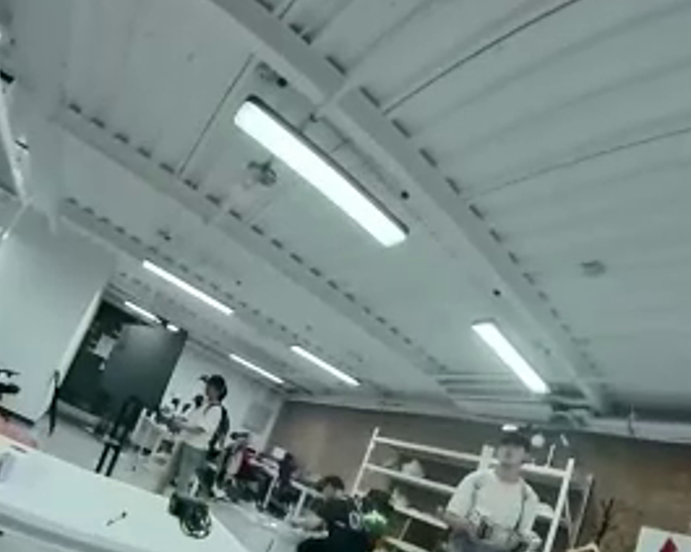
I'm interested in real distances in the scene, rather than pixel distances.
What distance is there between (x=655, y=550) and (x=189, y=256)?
18.737ft

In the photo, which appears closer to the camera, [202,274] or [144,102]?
[144,102]

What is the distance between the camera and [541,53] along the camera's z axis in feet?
5.200

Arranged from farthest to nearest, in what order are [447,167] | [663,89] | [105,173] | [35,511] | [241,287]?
[241,287]
[105,173]
[447,167]
[663,89]
[35,511]

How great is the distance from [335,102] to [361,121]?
0.170 meters

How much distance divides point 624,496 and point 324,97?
419.3 centimetres

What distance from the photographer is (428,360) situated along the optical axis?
4.710 metres

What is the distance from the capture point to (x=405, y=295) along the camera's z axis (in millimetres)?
3745

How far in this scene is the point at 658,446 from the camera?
3009 mm

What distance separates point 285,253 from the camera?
3835mm

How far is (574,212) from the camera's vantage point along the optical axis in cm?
218.8

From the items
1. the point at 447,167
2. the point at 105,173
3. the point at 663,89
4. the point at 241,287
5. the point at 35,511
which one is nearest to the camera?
the point at 35,511

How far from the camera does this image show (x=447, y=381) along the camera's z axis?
15.548 ft

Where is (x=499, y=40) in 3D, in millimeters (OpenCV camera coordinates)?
(648, -1060, 1623)

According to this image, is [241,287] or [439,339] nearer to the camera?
[439,339]

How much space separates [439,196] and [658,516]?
350.3 centimetres

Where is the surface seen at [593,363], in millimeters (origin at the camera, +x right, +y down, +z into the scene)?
(2388, 726, 3324)

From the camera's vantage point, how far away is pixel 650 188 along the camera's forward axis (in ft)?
5.980

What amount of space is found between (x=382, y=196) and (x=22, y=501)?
255.7 cm

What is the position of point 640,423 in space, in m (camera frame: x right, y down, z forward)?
(2.874, 1.252, 3.044)

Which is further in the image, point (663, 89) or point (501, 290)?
point (501, 290)

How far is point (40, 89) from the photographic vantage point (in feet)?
8.196

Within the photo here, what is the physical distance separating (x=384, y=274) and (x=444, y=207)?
1362 mm
